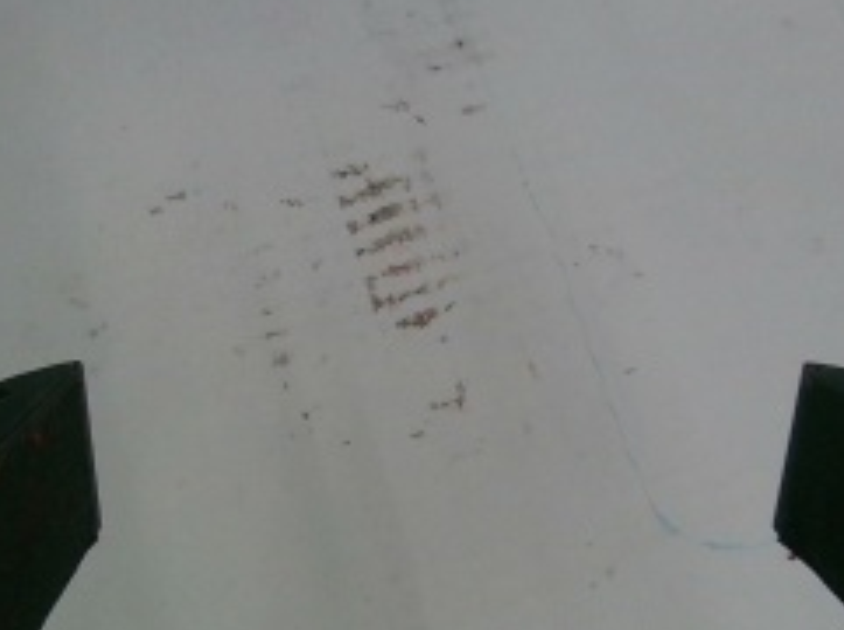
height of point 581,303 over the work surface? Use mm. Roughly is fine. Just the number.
0
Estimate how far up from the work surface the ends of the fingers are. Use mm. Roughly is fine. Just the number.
169
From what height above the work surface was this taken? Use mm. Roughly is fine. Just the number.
278
